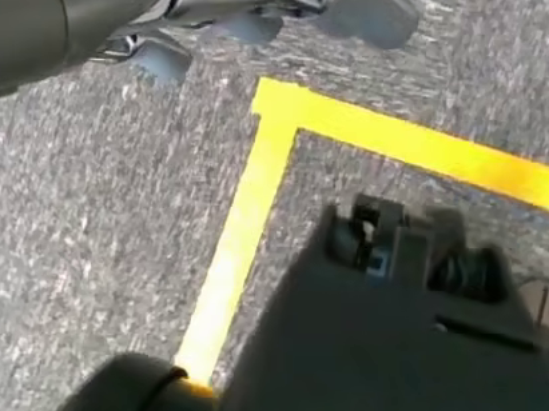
Looking through the camera, the point at 56,218 is about 63.1 centimetres away.
In the real scene, the point at 221,107 and the point at 223,334 are separated by 24.3 centimetres, point to point.
The photo places the point at 274,78 at a depth of 62.8 centimetres.
The distance from the camera to the point at 164,236 is 62.0 centimetres.
Judging by eye, the point at 90,202 is 63.0 centimetres from the camera.
